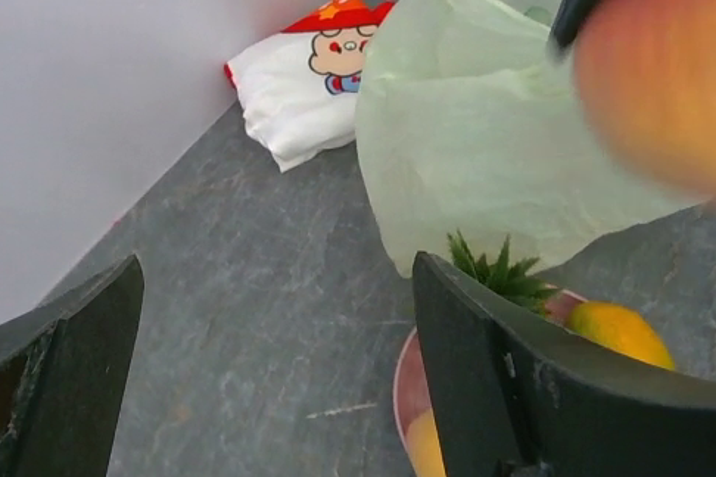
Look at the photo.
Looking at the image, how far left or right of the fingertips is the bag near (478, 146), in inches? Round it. 6 in to the right.
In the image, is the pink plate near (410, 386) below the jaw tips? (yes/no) Yes.
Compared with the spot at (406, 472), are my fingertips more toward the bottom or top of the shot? The fingertips are closer to the top edge than the spot at (406, 472).
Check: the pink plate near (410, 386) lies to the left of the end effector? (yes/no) no
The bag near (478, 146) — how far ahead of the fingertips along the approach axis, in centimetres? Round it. Still 22 cm.
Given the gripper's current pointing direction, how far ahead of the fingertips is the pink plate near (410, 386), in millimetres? Approximately 110 mm.
